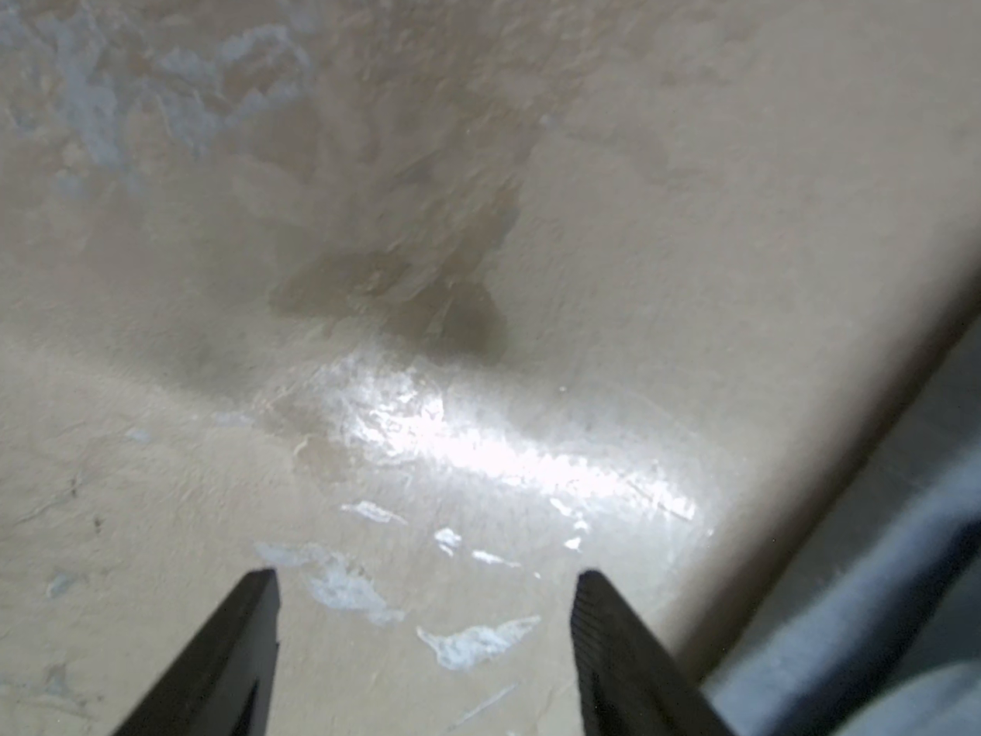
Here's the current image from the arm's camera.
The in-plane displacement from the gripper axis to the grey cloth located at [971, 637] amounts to 121 millimetres right and 24 millimetres down.
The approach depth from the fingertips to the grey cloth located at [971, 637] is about 8 millimetres.
